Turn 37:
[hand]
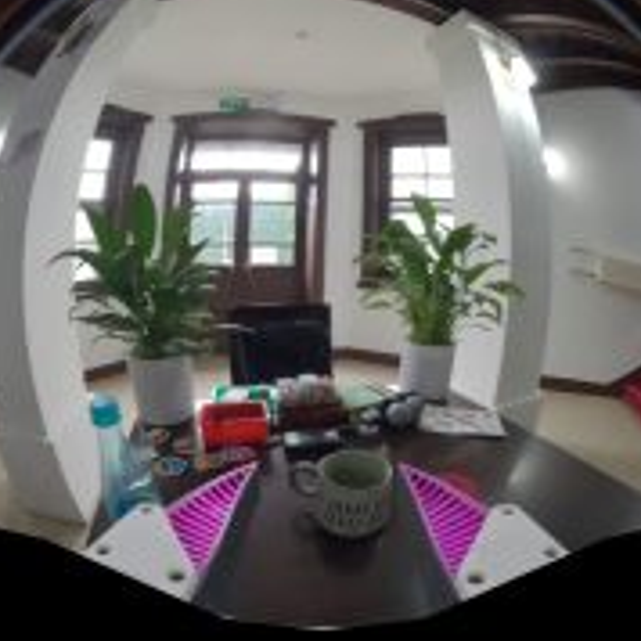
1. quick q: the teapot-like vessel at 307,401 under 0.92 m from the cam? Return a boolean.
true
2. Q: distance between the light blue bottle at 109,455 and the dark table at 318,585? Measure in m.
That's roughly 0.25 m.
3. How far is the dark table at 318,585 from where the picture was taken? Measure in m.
I'd estimate 0.25 m.
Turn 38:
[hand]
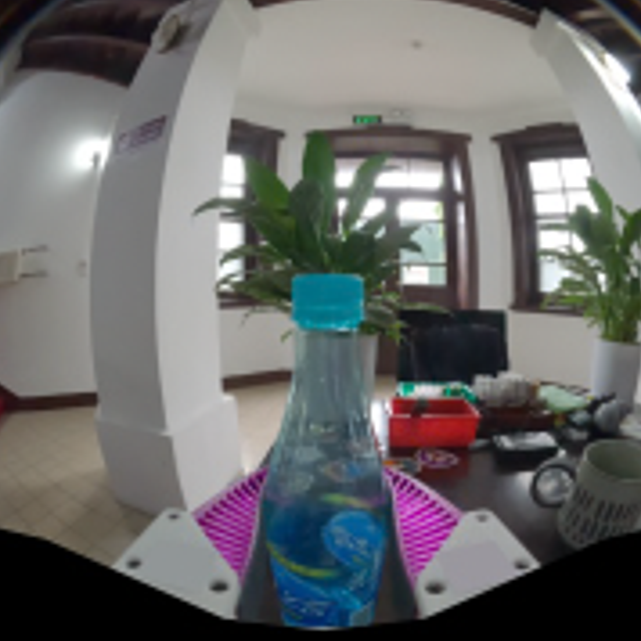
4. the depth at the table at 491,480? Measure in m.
0.31 m or so.
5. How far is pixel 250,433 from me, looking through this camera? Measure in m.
It's 2.19 m away.
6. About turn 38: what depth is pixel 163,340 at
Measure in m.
Approximately 1.09 m.
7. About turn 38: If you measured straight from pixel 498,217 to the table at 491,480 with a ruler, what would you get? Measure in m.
The distance is about 3.56 m.
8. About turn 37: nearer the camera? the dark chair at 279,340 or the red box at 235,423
The red box is closer to the camera.
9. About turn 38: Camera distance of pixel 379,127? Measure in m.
Its depth is about 3.14 m.
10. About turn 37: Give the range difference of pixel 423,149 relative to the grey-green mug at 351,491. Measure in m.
It's 2.87 m farther away.
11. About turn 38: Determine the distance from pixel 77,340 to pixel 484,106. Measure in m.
Best guess: 4.95 m.
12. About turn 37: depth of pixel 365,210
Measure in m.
Looks like 3.58 m.
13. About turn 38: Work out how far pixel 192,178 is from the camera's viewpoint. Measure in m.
About 1.16 m from the camera.
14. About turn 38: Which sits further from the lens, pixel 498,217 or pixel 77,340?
Pixel 498,217, it's more distant.
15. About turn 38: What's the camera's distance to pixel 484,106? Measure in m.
It's about 2.59 m away.
